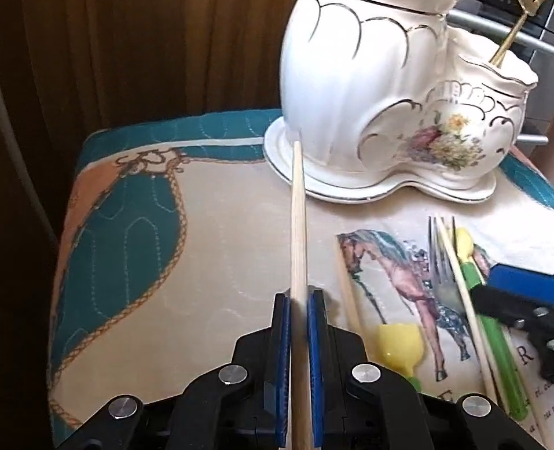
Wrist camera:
Prompt: Taking 6 inches as the threshold, is the point at [380, 204] beyond it from the camera? (Y/N)
Response: Y

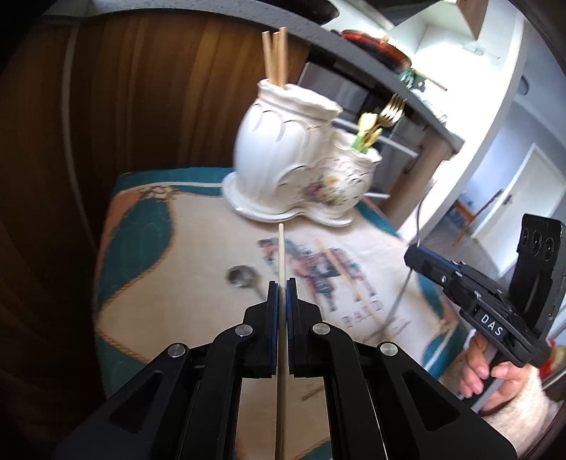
Prompt: Taking 6 inches as the threshold, is the point at [378, 237] beyond it from the camera? (Y/N)
Response: Y

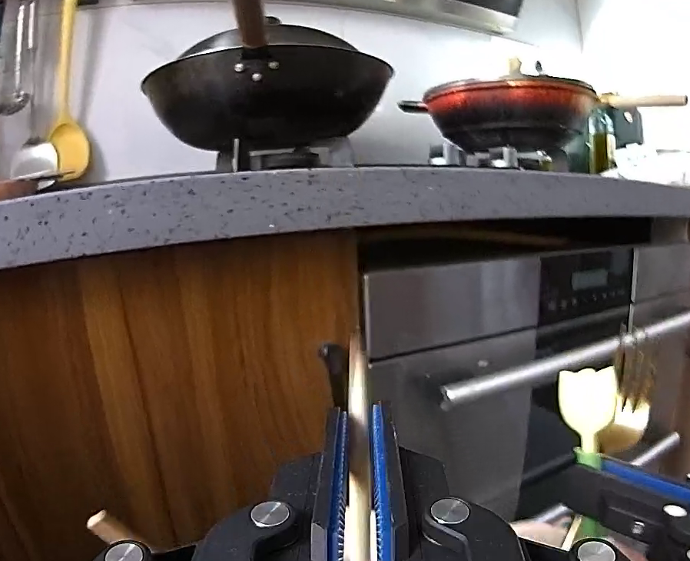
Prompt: Taking 40 inches as the threshold, is the point at [419, 244] beyond it from the camera? (Y/N)
Response: N

